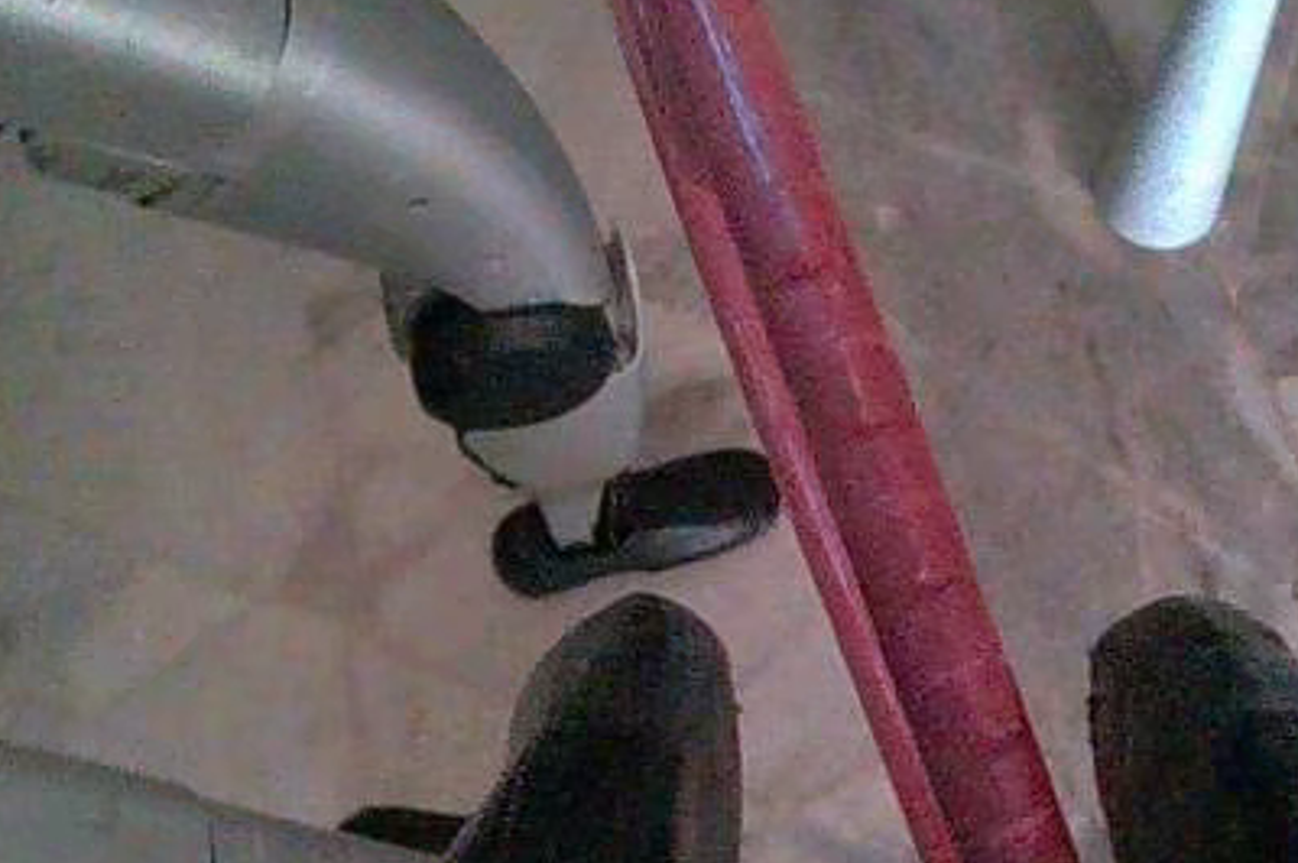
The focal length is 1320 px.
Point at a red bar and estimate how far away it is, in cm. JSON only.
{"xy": [803, 326], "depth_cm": 9.8}
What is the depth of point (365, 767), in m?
0.844
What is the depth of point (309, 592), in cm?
88.1
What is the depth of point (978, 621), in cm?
9.5
